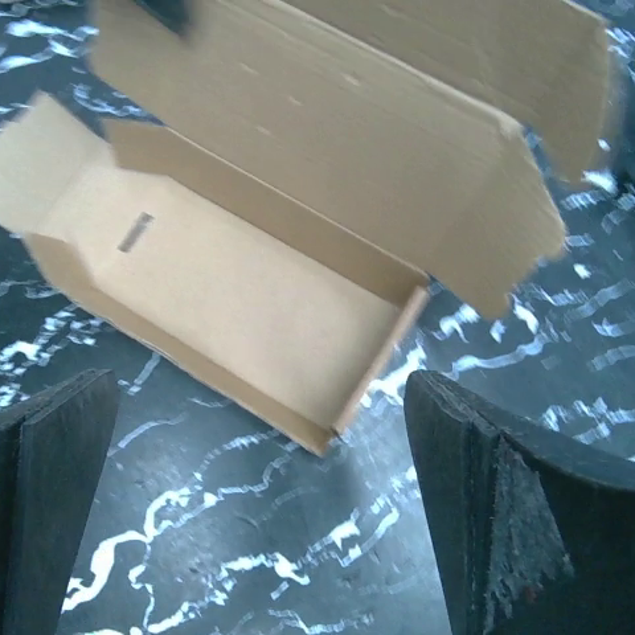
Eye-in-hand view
The Euclidean distance from the gripper fingertips to the open-topped paper box seen at x=258, y=285 is 186mm.
